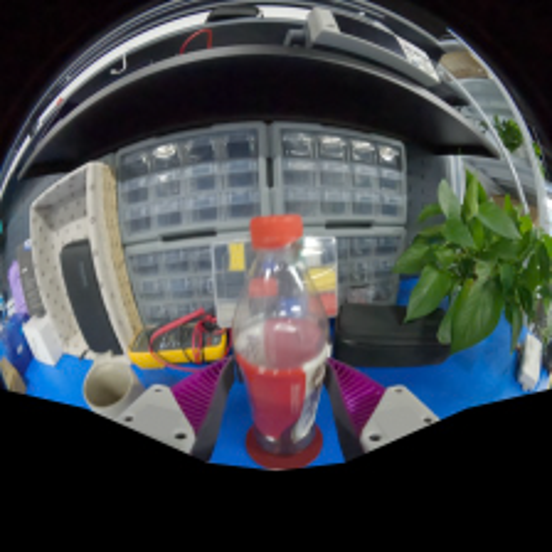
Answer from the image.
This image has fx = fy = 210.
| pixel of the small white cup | 112,383 |
